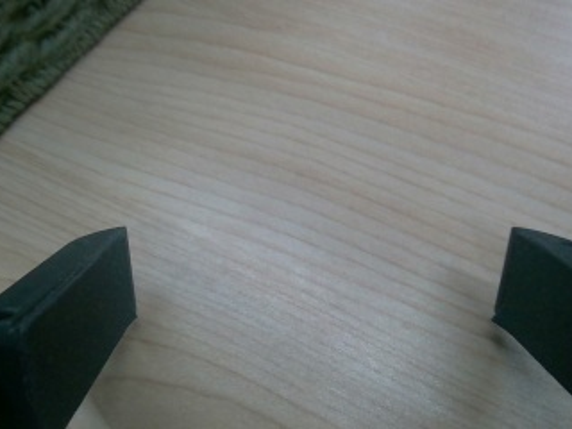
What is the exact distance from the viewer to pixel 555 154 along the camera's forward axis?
0.413 ft

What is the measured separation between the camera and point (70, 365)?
63 millimetres

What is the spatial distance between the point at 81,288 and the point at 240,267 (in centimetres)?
4.6

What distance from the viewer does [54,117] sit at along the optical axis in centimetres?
12.9

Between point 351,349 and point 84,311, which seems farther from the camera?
point 351,349

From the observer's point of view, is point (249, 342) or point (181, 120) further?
point (181, 120)

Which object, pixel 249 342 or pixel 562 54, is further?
pixel 562 54

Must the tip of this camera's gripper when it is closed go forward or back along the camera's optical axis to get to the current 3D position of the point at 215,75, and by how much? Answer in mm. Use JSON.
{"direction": "forward", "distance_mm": 27}

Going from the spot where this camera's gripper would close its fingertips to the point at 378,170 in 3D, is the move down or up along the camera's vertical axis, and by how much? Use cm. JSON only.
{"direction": "up", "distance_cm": 2.0}

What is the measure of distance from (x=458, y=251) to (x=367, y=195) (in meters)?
0.030

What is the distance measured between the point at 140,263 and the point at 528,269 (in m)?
0.092

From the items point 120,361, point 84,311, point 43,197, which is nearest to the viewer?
point 84,311

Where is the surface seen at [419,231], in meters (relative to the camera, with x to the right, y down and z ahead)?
(0.038, 0.005, 0.112)

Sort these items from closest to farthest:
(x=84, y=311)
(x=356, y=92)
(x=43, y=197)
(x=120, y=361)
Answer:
(x=84, y=311) < (x=120, y=361) < (x=43, y=197) < (x=356, y=92)

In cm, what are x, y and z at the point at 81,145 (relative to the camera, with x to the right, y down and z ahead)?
(-6.6, -2.2, 12.4)

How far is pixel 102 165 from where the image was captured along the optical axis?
0.395 feet

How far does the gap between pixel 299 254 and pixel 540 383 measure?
0.218 ft

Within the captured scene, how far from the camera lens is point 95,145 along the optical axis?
0.406ft

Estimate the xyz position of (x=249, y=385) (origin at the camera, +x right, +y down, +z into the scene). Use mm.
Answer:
(-9, 41, 92)

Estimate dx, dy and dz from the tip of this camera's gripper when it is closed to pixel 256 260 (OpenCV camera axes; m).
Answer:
(-0.015, 0.006, -0.005)

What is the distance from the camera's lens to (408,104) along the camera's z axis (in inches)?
5.29

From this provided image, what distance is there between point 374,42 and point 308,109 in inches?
1.73

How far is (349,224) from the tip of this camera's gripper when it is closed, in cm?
1.2

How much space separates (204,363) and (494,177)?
101 mm

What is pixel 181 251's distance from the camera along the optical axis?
0.108 m

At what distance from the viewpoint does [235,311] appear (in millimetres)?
100

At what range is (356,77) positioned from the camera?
5.52 inches
